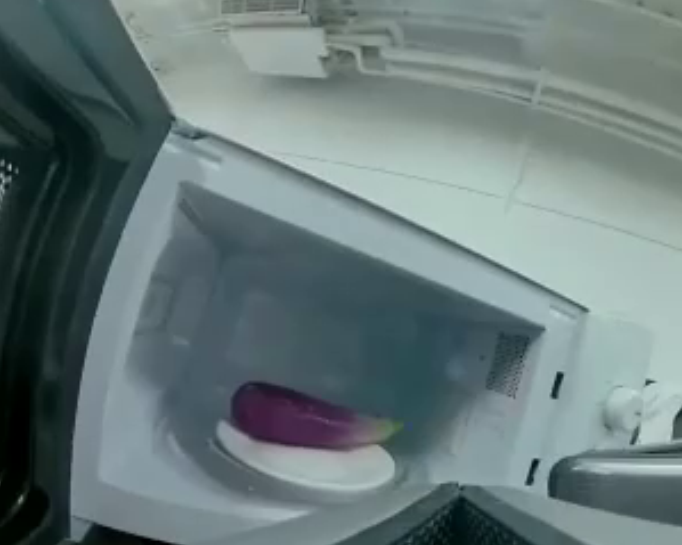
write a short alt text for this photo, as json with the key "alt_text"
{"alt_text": "a purple eggplant resting on a white plate inside an open microwave"}
Now determine: the white plate at (297, 454) or point (496, 126), which is farther from the camera?
point (496, 126)
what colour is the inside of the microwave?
pale grey
Point (299, 137) is how far from the white plate at (297, 454)?
10.2 ft
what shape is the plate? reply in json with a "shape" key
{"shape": "round"}
